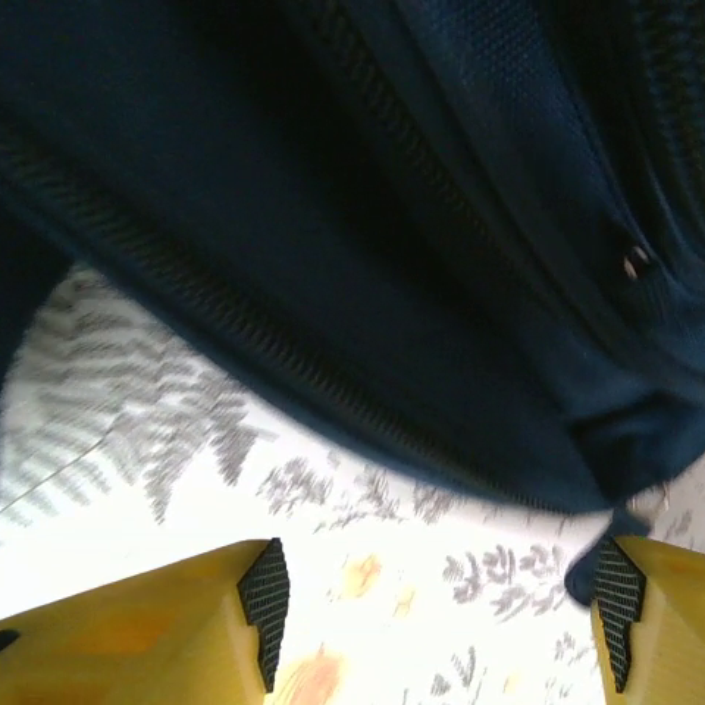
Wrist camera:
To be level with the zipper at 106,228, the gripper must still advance 1 cm.
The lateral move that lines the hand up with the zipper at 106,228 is 5 cm left.
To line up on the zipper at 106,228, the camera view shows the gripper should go up.
